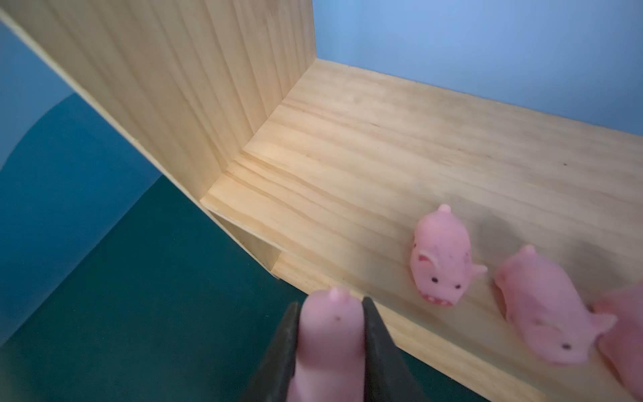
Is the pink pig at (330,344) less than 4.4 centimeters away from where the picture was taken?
no
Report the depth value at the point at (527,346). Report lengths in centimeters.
12 centimeters
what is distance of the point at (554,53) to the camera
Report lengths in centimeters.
25 centimeters
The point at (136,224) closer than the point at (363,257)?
no
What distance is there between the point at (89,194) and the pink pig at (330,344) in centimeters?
60 centimeters
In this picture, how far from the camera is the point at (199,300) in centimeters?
40 centimeters
